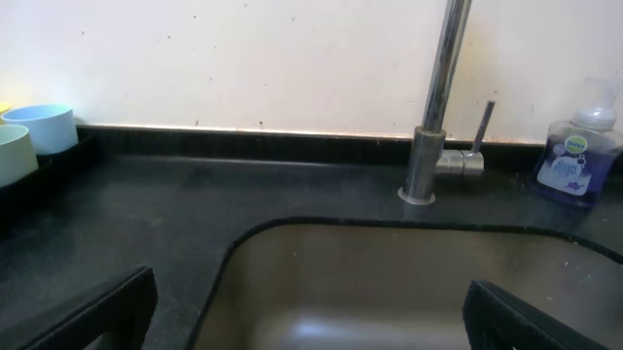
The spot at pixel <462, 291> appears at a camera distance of 39.7 cm.
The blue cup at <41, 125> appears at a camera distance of 41.1 cm.
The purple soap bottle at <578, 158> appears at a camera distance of 39.4 cm.
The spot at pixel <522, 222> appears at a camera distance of 37.3 cm.
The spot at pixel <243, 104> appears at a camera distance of 47.2 cm.
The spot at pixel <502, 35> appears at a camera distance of 41.9 cm.
